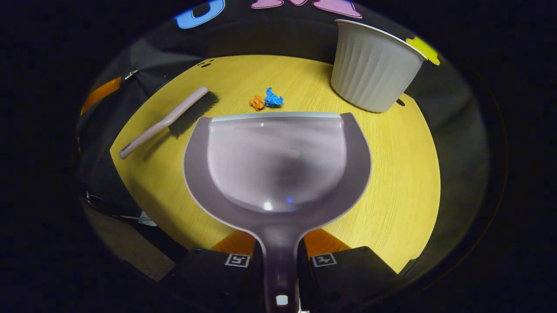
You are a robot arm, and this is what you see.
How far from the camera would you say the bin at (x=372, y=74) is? 17.5 cm.
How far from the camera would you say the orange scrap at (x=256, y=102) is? 26.3 cm.
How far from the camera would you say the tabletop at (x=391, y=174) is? 19.9 cm.
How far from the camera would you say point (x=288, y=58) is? 43.8 cm.
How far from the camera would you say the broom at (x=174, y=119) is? 20.8 cm.
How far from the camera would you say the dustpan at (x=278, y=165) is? 16.7 cm.
